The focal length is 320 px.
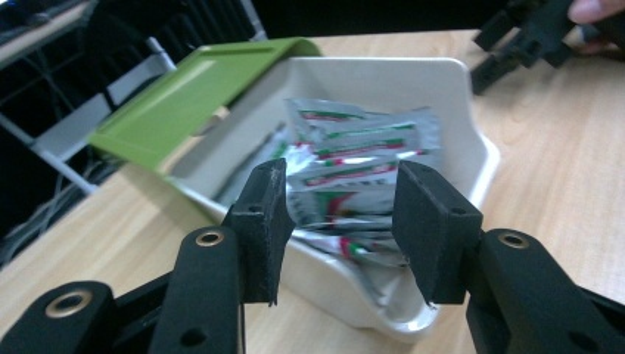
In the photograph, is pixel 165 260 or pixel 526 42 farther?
pixel 165 260

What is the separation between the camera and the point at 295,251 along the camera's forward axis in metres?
0.13

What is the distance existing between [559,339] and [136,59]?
2035 millimetres

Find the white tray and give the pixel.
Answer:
[472,158]

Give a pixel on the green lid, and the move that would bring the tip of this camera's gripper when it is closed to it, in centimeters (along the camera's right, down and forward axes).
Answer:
(199,92), offset (-9.5, -7.2, 12.9)

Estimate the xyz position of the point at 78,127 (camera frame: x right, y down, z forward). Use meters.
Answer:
(-1.142, -0.243, 1.551)

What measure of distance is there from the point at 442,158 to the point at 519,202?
0.07 meters

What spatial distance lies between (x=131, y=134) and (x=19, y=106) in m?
1.83

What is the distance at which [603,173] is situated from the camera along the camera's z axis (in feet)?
0.72

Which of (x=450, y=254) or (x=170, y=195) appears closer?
(x=450, y=254)

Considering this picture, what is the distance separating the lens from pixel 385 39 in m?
0.47

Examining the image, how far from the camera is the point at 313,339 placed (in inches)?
8.37

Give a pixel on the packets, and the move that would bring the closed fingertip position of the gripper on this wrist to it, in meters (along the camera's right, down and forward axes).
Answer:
(354, 158), offset (0.017, -0.019, 0.090)

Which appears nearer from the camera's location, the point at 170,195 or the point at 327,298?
the point at 327,298

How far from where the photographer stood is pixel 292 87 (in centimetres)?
25.2

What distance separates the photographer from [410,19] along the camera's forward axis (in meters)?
0.74

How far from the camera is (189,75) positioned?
0.903 feet

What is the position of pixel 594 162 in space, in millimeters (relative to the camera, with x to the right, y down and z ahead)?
(202, -10, 227)

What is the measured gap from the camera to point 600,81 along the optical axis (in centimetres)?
27.4

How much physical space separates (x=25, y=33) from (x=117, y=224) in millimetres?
1339
